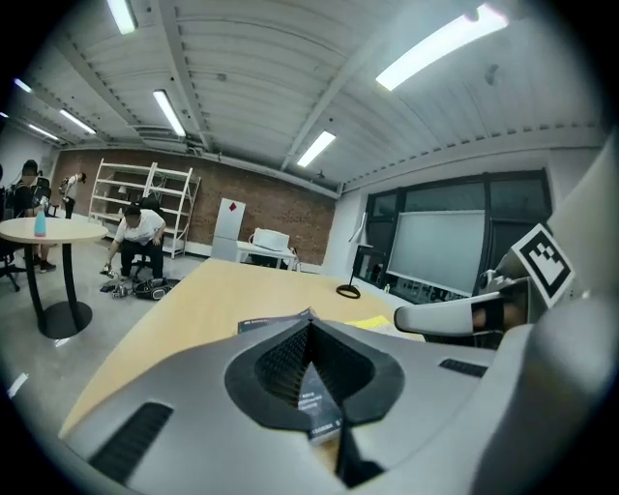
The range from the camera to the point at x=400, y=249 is 2.55 m.
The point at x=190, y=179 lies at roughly 2.72 m from the camera.
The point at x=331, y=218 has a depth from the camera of 4.44 m.
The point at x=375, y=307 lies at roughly 0.65 m from the camera.
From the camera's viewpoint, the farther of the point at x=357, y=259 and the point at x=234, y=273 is the point at x=357, y=259.
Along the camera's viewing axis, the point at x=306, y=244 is 4.24 m out.
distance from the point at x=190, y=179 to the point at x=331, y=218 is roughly 3.98 m
